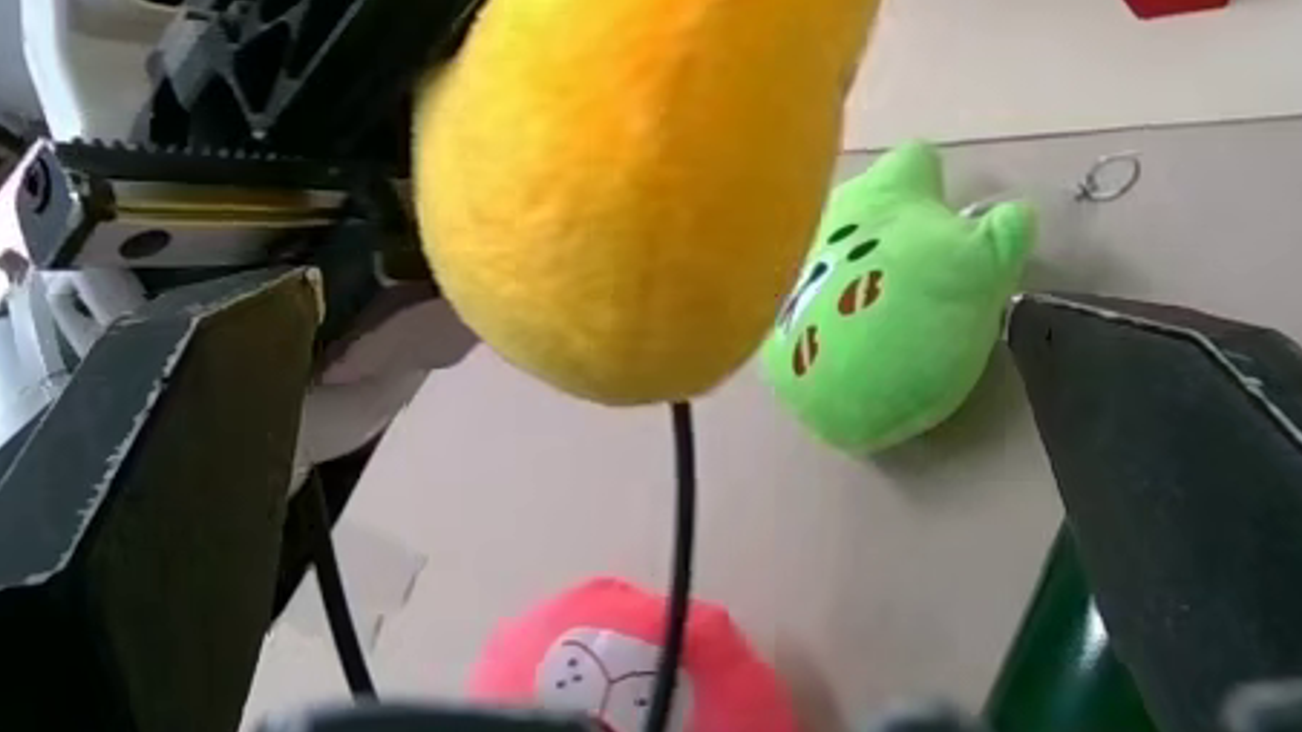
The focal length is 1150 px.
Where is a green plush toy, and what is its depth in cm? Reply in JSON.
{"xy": [888, 327], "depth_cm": 31.3}
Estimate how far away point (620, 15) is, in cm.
9.5
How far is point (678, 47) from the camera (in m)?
0.09
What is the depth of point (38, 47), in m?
0.19
